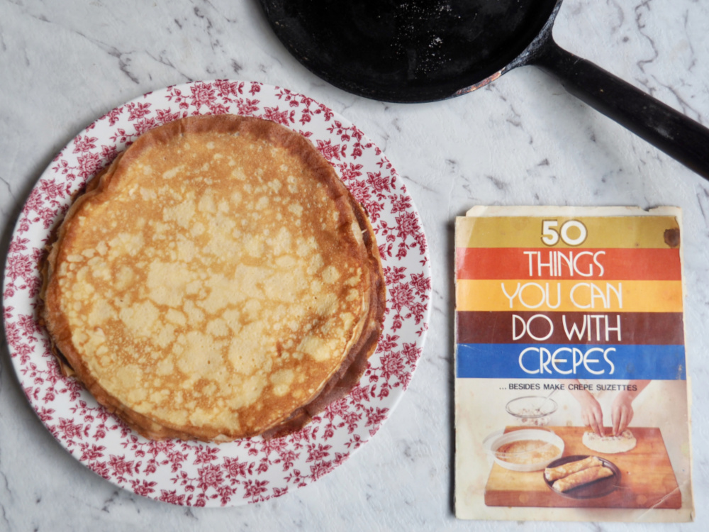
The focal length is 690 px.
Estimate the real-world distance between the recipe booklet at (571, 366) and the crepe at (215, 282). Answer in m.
0.240
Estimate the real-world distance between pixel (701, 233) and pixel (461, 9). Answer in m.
0.221
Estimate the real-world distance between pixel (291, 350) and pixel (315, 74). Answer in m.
0.182
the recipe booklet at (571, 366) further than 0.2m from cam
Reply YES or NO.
YES
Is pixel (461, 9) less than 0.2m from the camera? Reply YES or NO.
NO
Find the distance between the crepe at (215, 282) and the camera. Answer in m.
0.428
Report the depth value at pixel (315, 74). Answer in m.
0.456
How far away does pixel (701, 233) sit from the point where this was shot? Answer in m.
0.470
